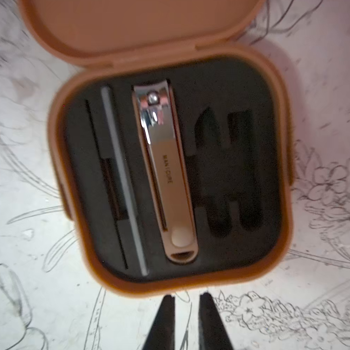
Q: hmm, the case at pixel (143, 7)... left of my hand or right?
(a) right
(b) left
A: (b) left
Q: How much approach distance remains between the fingertips and the case at pixel (143, 7)?
(a) 37 mm
(b) 68 mm
(c) 20 mm
A: (b) 68 mm
Q: To have my jaws aim straight at the case at pixel (143, 7), which way in my camera view: up or down?
(a) down
(b) up
A: (b) up
